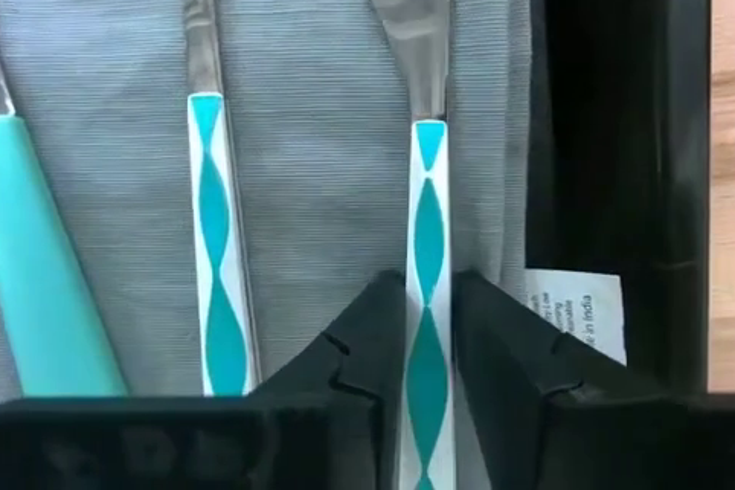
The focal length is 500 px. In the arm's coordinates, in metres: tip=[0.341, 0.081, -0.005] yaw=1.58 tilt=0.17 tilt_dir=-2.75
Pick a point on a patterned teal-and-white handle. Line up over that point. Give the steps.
Patterned teal-and-white handle: at (215, 231)
Going straight down, the gripper lands at: (439, 300)
Error right in the image ≈ -0.049 m
Error up in the image ≈ 0.014 m
Image right, in the arm's axes = (cos(yaw), sin(yaw)) = (cos(1.58), sin(1.58)) = (-0.009, 1.000)
Image up, in the arm's axes = (-sin(yaw), cos(yaw)) = (-1.000, -0.009)
Move = error right × image right + error up × image up = -0.049 × (-0.009, 1.000) + 0.014 × (-1.000, -0.009) = (-0.014, -0.049) m
Goal = tip + move = (0.341, 0.081) + (-0.014, -0.049) = (0.327, 0.032) m
Length of the move = √((-0.014)² + (-0.049)²) = 0.051 m
Lined up to begin with (within 0.02 m)? 0.051 ≥ 0.02, so no
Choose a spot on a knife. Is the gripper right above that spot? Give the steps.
Knife: at (426, 248)
Going straight down, the gripper lands at: (439, 300)
Error right in the image ≈ -0.003 m
Error up in the image ≈ 0.012 m
Image right, in the arm's axes = (cos(yaw), sin(yaw)) = (cos(1.58), sin(1.58)) = (-0.009, 1.000)
Image up, in the arm's axes = (-sin(yaw), cos(yaw)) = (-1.000, -0.009)
Move = error right × image right + error up × image up = -0.003 × (-0.009, 1.000) + 0.012 × (-1.000, -0.009) = (-0.012, -0.003) m
Goal = tip + move = (0.341, 0.081) + (-0.012, -0.003) = (0.329, 0.078) m
Length of the move = √((-0.012)² + (-0.003)²) = 0.012 m
Lined up (within 0.02 m)? 0.012 < 0.02, so yes
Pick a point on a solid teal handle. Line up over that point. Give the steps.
Solid teal handle: at (22, 231)
Going straight down, the gripper lands at: (439, 300)
Error right in the image ≈ -0.091 m
Error up in the image ≈ 0.015 m
Image right, in the arm's axes = (cos(yaw), sin(yaw)) = (cos(1.58), sin(1.58)) = (-0.009, 1.000)
Image up, in the arm's axes = (-sin(yaw), cos(yaw)) = (-1.000, -0.009)
Move = error right × image right + error up × image up = -0.091 × (-0.009, 1.000) + 0.015 × (-1.000, -0.009) = (-0.014, -0.091) m
Goal = tip + move = (0.341, 0.081) + (-0.014, -0.091) = (0.327, -0.010) m
Length of the move = √((-0.014)² + (-0.091)²) = 0.092 m
Lined up to begin with (within 0.02 m)? 0.092 ≥ 0.02, so no
